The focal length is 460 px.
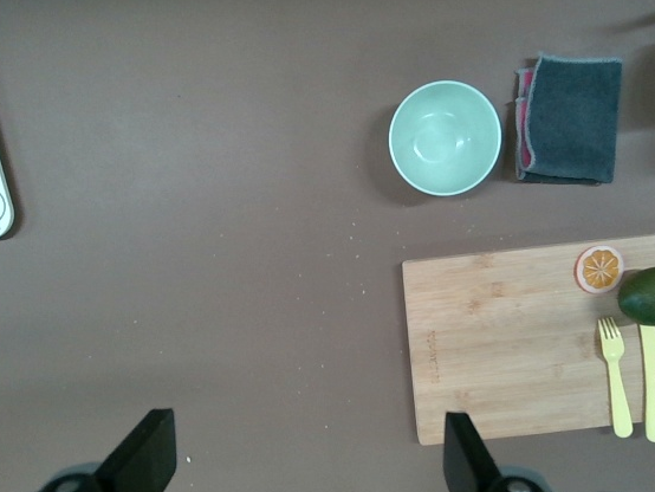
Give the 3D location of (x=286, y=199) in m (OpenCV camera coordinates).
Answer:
(-0.049, -0.056, 0.556)

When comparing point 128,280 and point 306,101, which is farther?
point 128,280

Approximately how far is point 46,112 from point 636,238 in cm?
71.8

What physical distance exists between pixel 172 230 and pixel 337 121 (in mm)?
240

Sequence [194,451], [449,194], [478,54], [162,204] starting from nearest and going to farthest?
[449,194], [478,54], [162,204], [194,451]

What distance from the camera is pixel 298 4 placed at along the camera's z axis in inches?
20.81

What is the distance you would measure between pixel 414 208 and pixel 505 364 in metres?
0.223

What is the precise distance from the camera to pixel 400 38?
52.8cm

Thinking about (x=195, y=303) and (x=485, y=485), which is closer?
(x=485, y=485)

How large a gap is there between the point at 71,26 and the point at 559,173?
58.3cm

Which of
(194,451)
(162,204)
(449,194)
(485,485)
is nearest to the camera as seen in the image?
(485,485)

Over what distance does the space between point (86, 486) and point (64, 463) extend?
2.057ft

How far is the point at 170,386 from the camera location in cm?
59.2

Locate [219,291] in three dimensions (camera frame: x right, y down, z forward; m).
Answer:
(-0.134, 0.057, 0.574)

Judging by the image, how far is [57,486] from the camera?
105 mm

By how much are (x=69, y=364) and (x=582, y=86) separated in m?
0.708

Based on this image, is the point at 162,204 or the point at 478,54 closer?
the point at 478,54

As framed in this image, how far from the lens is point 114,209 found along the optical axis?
0.567 m

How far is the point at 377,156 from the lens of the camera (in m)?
0.545

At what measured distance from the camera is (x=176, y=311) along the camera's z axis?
0.580 meters

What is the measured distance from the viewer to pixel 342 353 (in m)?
0.576

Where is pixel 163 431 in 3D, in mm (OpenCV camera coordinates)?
(-50, 57, 141)

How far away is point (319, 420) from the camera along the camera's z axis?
0.589 m
